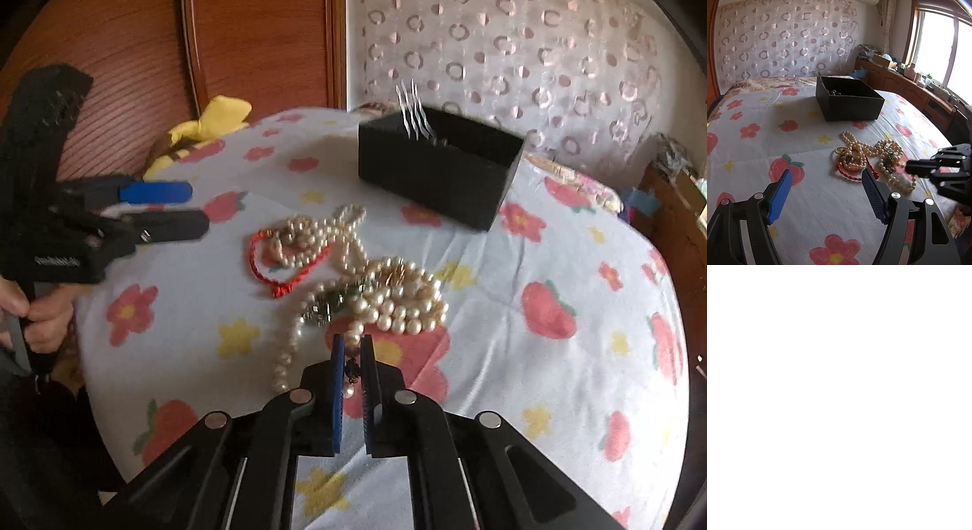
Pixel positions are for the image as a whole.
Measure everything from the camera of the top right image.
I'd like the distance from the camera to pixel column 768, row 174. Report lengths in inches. 5.4
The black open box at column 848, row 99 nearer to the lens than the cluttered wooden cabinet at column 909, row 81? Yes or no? yes
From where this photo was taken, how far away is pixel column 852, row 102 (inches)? 9.1
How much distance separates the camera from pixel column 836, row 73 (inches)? 79.6
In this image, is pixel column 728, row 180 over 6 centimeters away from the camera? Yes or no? yes
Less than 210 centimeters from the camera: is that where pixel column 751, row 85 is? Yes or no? yes
